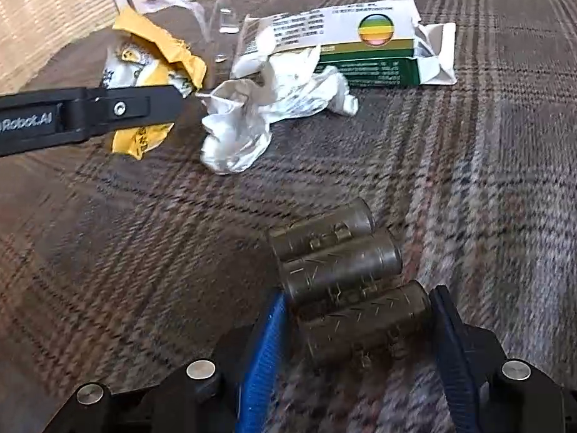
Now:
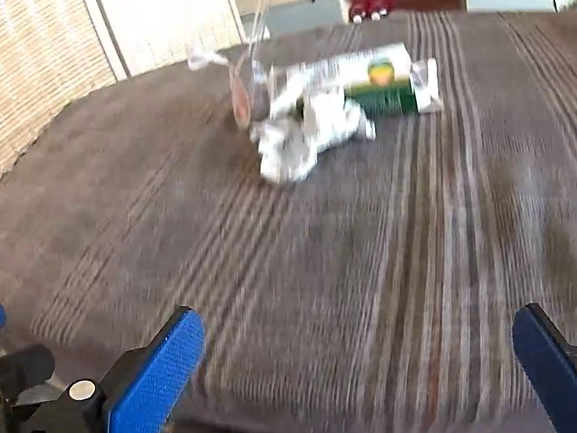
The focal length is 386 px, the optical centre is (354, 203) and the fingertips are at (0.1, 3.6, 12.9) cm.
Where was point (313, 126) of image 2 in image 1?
[271, 95]
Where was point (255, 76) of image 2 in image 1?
[225, 26]
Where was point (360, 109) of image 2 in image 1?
[340, 77]
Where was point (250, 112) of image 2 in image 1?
[206, 71]
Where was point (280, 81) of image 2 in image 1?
[251, 33]
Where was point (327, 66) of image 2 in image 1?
[308, 18]
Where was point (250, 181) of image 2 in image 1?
[193, 161]
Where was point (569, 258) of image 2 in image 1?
out of view
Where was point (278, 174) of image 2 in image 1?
[218, 158]
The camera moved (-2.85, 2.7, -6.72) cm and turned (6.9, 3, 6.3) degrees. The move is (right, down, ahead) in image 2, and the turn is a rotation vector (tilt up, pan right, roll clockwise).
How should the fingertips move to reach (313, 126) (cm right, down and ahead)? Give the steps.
Match in image 1: (271, 95)
Lens distortion: small
Corrected for the turn = (271, 95) rotated by (-6.9, -3, -6.3) degrees = (243, 153)
Shift in x = 243 - 313 = -70 px
Pixels from centre = 243 - 354 = -111 px
Depth = (focal length * move right - pixels from centre * move ahead) / shift = (386 * (-2.85) - (-111) * (-6.72)) / (-70) = (-1100.1 - 745.92) / (-70) = -1846.02 / (-70) = 26.4 cm
Right of the camera = (x - centre x) * depth / focal length = (313 - 354) * 26.4 / 386 = -2.8 cm
Down from the camera = (y - centre y) * depth / focal length = (126 - 203) * 26.4 / 386 = -5.3 cm
Offset = (right, down, depth) - fingertips = (-2.8, -5.3, 26.4) - (0.1, 3.6, 12.9) = (-2.9, -8.9, 13.5) cm
Is that point where the fingertips would close? no
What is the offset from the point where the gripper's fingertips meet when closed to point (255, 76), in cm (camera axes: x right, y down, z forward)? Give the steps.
Match in image 1: (225, 26)
Lens distortion: too large to triangulate
Estimated depth: about 30.3 cm
Right of the camera: about -8.2 cm
Down from the camera: about -10.7 cm
Offset = (right, down, depth) - fingertips = (-8.2, -10.7, 30.3) - (0.1, 3.6, 12.9) = (-8.3, -14.3, 17.4) cm
Is that point where the fingertips would close? no
